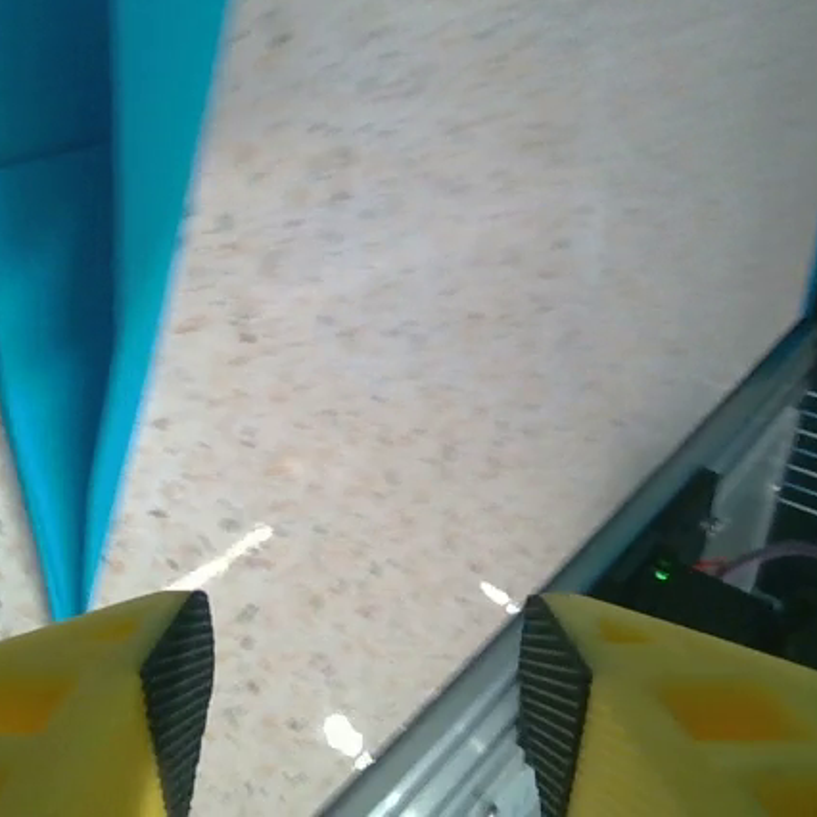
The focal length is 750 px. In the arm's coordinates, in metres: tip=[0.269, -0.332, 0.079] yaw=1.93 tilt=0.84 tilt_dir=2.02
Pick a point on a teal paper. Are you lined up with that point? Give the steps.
Teal paper: at (68, 12)
Where the gripper would land, going straight down: (95, 448)
Error right in the picture ≈ 0.006 m, ignoring height (the point only appears left of the landing spot because of the viewpoint)
Error up in the picture ≈ 0.073 m
Picture right, in the arm's axes = (cos(yaw), sin(yaw)) = (cos(1.93), sin(1.93)) = (-0.352, 0.936)
Picture up, in the arm's axes = (-sin(yaw), cos(yaw)) = (-0.936, -0.352)
Move = error right · picture right + error up · picture up = 0.006 · (-0.352, 0.936) + 0.073 · (-0.936, -0.352) = (-0.070, -0.020) m
Target = tip + move = (0.269, -0.332) + (-0.070, -0.020) = (0.199, -0.352) m
Distance to move = √((-0.070)² + (-0.020)²) = 0.073 m
Lined up (within 0.02 m)? 0.073 ≥ 0.02, so no
